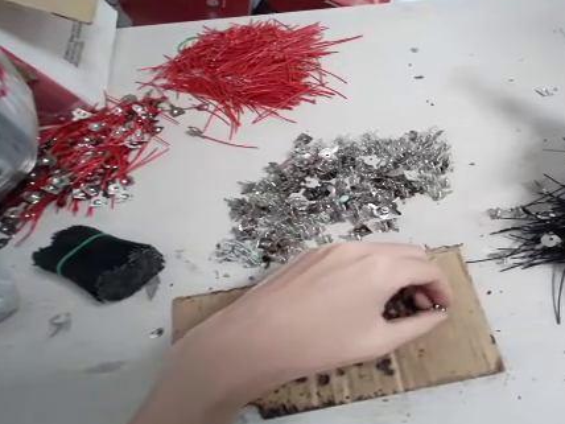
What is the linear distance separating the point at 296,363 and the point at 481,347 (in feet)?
0.408

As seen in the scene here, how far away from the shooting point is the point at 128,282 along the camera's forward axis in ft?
1.145

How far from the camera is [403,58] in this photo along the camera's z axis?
1.366ft

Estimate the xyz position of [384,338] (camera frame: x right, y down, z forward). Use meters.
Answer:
(0.054, 0.087, 0.217)

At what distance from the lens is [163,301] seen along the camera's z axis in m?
0.351

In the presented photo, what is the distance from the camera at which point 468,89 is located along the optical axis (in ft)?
1.207

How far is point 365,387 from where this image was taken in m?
0.259

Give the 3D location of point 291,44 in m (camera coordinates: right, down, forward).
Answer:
(0.014, -0.242, 0.471)

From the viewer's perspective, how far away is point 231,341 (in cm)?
20.3

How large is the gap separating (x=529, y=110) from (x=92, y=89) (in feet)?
1.392

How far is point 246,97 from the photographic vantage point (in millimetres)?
445

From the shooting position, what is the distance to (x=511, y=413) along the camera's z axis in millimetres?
226

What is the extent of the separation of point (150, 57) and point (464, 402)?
1.765ft

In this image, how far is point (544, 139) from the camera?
311 mm

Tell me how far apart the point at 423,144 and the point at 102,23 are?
427 mm

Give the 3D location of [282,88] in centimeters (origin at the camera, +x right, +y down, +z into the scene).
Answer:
(0.5, -16.3, 43.6)
